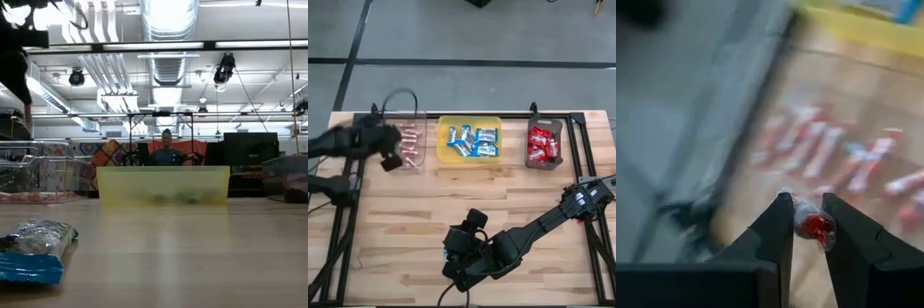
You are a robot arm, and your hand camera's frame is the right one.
the thin pinkish stick seen at (814, 224) from gripper fingertips (cm): 2.0
